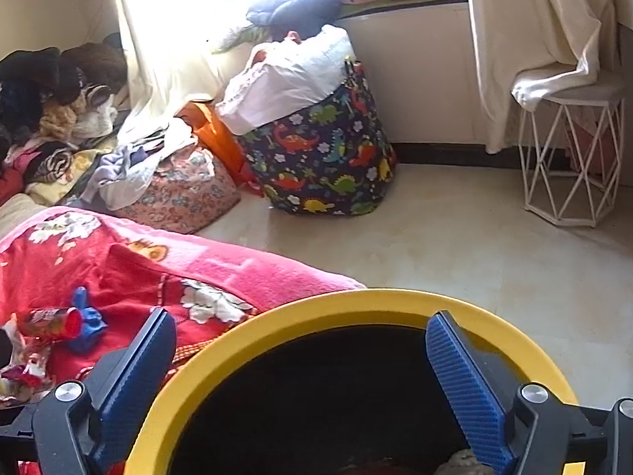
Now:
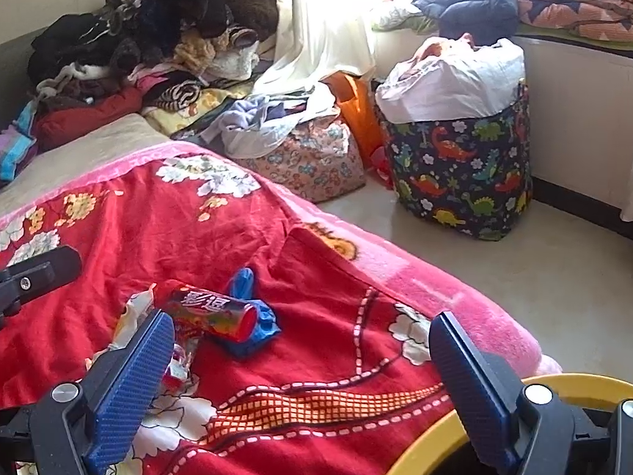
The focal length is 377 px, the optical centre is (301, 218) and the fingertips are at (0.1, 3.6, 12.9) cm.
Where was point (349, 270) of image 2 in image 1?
[150, 265]
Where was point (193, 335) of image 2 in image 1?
[47, 345]
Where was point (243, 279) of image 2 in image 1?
[78, 295]
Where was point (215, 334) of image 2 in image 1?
[59, 339]
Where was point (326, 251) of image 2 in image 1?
[132, 256]
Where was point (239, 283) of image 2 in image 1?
[77, 300]
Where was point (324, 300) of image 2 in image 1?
[137, 294]
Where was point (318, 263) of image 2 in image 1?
[128, 268]
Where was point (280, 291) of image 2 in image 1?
[105, 297]
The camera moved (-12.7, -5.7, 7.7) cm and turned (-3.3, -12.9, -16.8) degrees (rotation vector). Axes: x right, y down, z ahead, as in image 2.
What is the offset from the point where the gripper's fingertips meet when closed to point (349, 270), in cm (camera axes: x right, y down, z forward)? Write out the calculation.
Match in image 1: (150, 265)
Lens distortion: too large to triangulate
Depth ≈ 34.6 cm
Right of the camera ≈ 4.5 cm
Down from the camera ≈ 4.9 cm
Offset = (right, down, depth) - fingertips = (4.5, 4.9, 34.6) - (0.1, 3.6, 12.9) = (4.4, 1.3, 21.7) cm
Would closing now pinch that exact spot? no
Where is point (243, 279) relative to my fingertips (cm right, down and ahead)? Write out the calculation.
Match in image 1: (78, 295)
Lens distortion: too large to triangulate
Depth ≈ 35.0 cm
Right of the camera = (x - centre x) * depth / focal length = (243 - 301) * 35.0 / 377 = -5.4 cm
Down from the camera = (y - centre y) * depth / focal length = (279 - 218) * 35.0 / 377 = 5.7 cm
Offset = (right, down, depth) - fingertips = (-5.4, 5.7, 35.0) - (0.1, 3.6, 12.9) = (-5.5, 2.1, 22.1) cm
Would closing now pinch that exact spot? no
